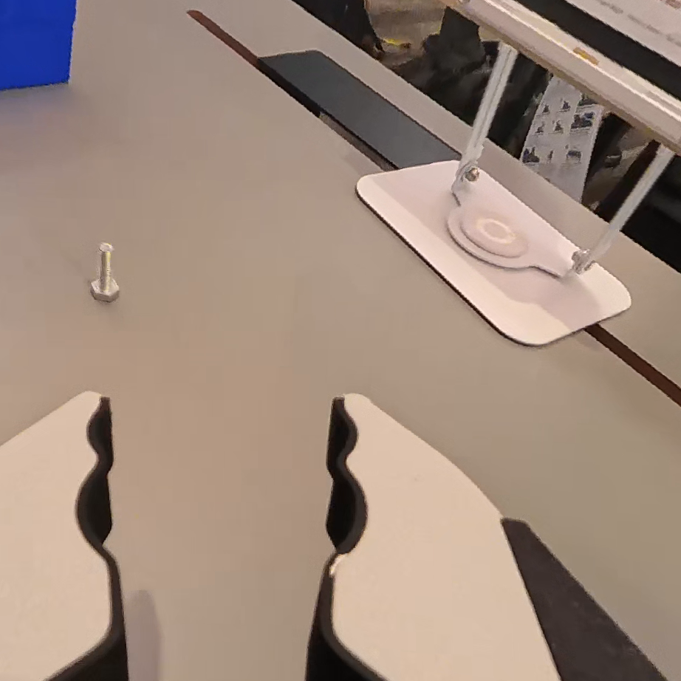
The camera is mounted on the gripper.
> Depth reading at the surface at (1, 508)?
Roughly 80 millimetres.
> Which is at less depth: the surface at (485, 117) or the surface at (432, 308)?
Looks like the surface at (432, 308).
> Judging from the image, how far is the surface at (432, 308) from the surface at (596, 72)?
My estimate is 172 millimetres.
